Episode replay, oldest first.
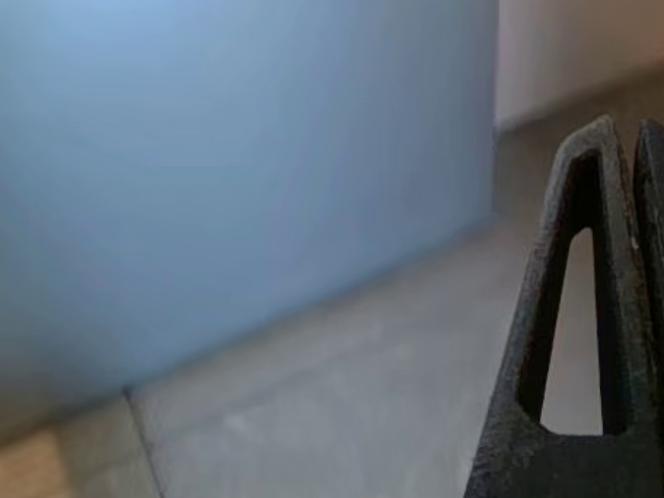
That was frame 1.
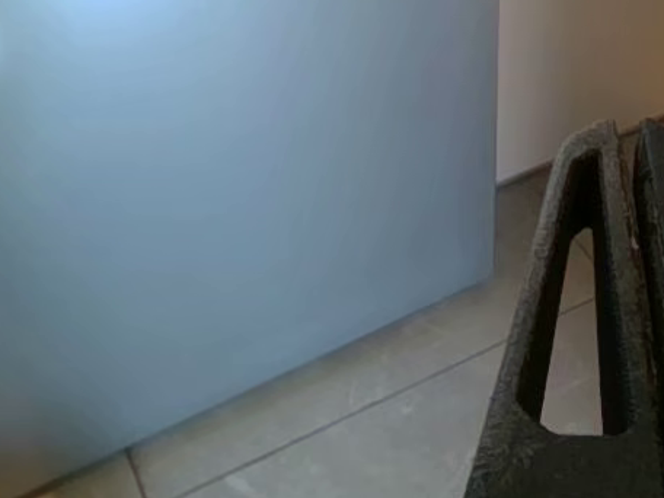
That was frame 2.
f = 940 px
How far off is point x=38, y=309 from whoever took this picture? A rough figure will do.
Roughly 875 millimeters from the viewpoint.

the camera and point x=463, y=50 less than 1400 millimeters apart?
Yes.

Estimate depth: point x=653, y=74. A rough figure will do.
Around 1089 millimeters.

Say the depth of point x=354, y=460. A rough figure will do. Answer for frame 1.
Somewhere near 1018 millimeters.

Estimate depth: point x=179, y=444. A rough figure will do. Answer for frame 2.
The camera is 1095 millimeters from point x=179, y=444.

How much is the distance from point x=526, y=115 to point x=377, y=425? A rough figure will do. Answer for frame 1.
That's roughly 413 millimeters.

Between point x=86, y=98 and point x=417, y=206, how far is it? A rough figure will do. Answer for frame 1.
Best guess: 395 millimeters.

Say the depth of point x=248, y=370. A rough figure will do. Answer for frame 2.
Around 1061 millimeters.

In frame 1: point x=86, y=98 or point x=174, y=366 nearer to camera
Point x=86, y=98 is closest.

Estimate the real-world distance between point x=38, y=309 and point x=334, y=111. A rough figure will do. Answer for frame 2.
Estimated: 299 millimeters.

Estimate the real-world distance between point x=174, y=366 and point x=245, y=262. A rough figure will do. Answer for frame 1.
164 millimeters or so.

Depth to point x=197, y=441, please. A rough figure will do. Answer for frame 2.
Depth: 1094 millimeters.

